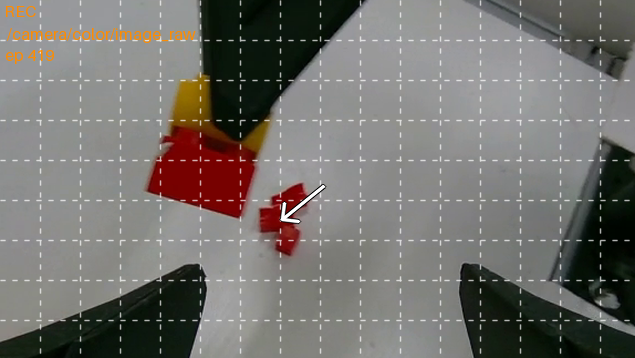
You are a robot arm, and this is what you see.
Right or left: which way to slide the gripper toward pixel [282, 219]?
left
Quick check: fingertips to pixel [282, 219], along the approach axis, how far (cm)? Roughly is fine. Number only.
17
